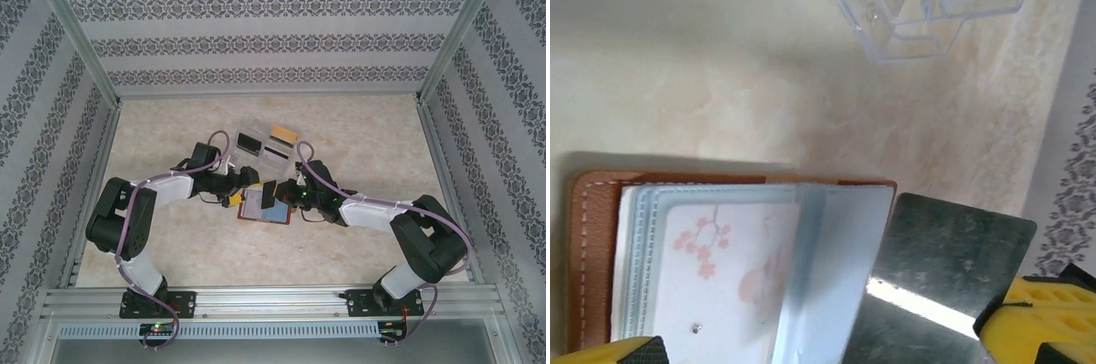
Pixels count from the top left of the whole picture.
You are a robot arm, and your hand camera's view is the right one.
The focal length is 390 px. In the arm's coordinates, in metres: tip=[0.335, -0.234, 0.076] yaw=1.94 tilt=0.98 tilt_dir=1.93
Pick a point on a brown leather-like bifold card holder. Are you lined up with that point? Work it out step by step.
Brown leather-like bifold card holder: pixel (584, 255)
Going straight down, the gripper lands at: (713, 286)
Offset right in the picture ≈ -0.028 m
Offset up in the picture ≈ 0.023 m
Picture right, in the arm's axes = (cos(yaw), sin(yaw)) = (cos(1.94), sin(1.94)) = (-0.361, 0.933)
Picture up, in the arm's axes = (-sin(yaw), cos(yaw)) = (-0.933, -0.361)
Move = offset right · picture right + offset up · picture up = -0.028 · (-0.361, 0.933) + 0.023 · (-0.933, -0.361) = (-0.011, -0.034) m
Goal = tip + move = (0.335, -0.234) + (-0.011, -0.034) = (0.324, -0.268) m
Length of the move = √((-0.011)² + (-0.034)²) = 0.036 m
Lined up (within 0.02 m)? 0.036 ≥ 0.02, so no
